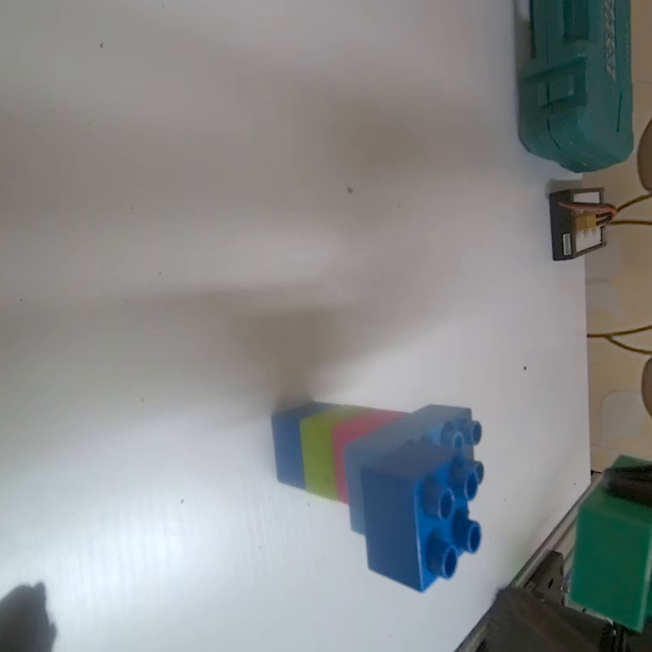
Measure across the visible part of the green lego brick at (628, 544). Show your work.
Real span: about 3.7 cm
Opposite edges: (611, 621), (638, 503)
Span in the image = sqrt((638 - 611)^2 + (621 - 503)^2) = 121 px
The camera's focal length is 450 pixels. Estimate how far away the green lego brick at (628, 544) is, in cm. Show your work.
Distance = focal length * real span / span in the image = 450 * 3.7 / 121 = 13.8 cm
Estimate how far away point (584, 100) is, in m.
0.376
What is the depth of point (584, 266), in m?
0.553
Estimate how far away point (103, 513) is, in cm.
16.3
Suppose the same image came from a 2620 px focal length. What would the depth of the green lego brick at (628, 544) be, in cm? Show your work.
Distance = focal length * real span / span in the image = 2620 * 3.7 / 121 = 80.1 cm
